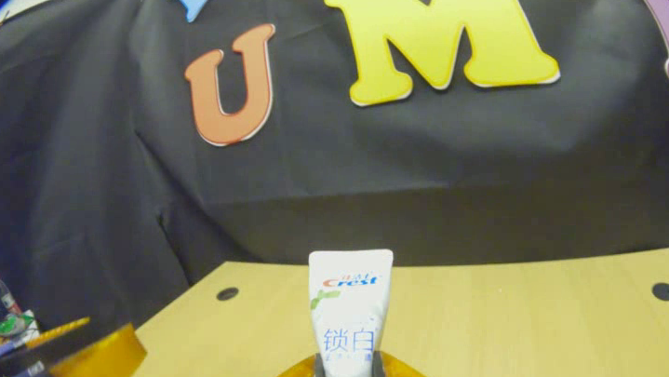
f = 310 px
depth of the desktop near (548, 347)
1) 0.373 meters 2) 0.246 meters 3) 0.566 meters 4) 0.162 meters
2

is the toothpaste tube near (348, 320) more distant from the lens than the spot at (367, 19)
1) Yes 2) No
2

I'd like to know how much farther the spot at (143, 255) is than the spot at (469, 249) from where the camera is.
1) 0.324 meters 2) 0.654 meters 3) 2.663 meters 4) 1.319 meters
1

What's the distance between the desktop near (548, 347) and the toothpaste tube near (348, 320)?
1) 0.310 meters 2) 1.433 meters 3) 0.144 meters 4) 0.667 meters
1

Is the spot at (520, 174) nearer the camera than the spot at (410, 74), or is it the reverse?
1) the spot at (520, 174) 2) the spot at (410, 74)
1

